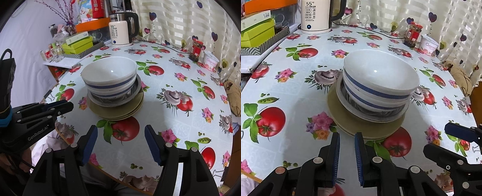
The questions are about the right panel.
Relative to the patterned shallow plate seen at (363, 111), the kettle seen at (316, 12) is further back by 22 centimetres.
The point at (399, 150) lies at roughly 20 centimetres from the camera.
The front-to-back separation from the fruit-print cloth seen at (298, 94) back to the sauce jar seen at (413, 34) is 28 centimetres.
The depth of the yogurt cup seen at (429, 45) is 53 centimetres.
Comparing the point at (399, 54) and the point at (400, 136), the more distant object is the point at (399, 54).
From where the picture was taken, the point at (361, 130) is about 18 centimetres away.
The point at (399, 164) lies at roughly 19 centimetres from the camera.
